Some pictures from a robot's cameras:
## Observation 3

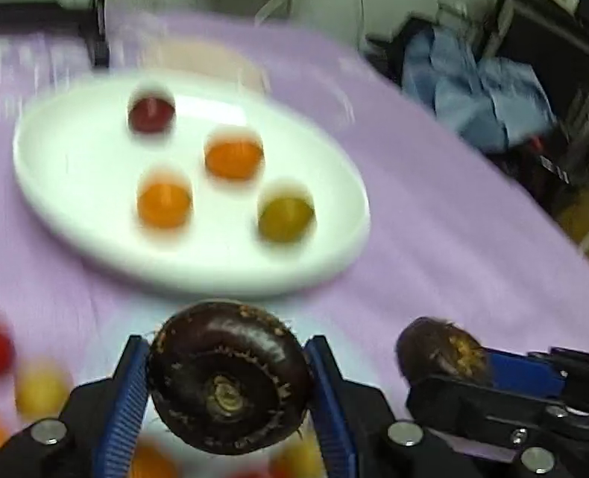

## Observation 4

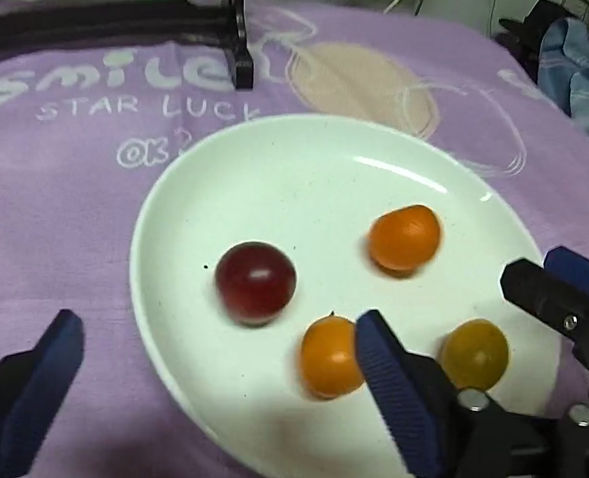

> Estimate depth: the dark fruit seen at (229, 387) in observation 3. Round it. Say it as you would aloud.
eleven centimetres
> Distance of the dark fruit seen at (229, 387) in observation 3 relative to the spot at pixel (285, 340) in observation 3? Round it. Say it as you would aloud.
two centimetres
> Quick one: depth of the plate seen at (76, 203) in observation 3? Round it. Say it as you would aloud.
twenty-six centimetres
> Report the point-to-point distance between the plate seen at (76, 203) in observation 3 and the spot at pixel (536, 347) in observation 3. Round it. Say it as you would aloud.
thirty-four centimetres
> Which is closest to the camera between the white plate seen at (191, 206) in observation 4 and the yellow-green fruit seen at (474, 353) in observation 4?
the yellow-green fruit
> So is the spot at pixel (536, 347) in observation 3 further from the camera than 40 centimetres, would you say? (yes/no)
no
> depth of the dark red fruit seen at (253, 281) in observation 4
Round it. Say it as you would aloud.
nineteen centimetres
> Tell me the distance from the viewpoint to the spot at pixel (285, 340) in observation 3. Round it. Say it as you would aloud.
eleven centimetres
